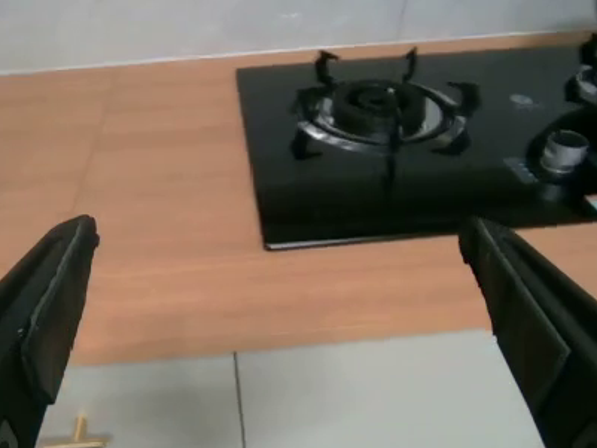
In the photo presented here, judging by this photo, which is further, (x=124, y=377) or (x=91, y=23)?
(x=91, y=23)

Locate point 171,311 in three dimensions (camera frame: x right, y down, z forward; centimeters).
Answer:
(-11.0, 7.6, 40.7)

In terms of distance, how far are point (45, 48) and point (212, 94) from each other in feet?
1.03

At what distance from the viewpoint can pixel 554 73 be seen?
784 mm

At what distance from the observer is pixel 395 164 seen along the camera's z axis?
0.58 m

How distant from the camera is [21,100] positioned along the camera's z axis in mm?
690

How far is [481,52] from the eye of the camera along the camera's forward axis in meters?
0.84

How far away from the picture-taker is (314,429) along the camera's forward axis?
0.56 metres

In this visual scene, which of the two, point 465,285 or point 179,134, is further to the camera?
point 179,134

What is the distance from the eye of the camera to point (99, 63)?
0.80 metres

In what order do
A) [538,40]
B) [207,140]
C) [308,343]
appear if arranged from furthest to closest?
[538,40] → [207,140] → [308,343]

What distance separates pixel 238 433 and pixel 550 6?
871 millimetres

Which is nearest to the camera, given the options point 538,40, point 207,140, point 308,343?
point 308,343

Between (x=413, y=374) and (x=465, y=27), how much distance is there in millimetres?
659

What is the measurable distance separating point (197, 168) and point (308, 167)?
131mm

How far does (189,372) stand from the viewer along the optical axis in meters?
0.42

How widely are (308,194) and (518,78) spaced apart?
437mm

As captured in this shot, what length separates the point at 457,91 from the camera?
72.6 centimetres

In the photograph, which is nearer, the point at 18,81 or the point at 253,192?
the point at 253,192

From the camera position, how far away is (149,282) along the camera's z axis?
1.411 feet

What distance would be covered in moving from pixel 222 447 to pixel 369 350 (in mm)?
237

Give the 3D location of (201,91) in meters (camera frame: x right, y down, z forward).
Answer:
(-0.146, -0.197, 0.718)

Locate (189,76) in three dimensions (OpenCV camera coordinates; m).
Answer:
(-0.173, -0.232, 0.758)
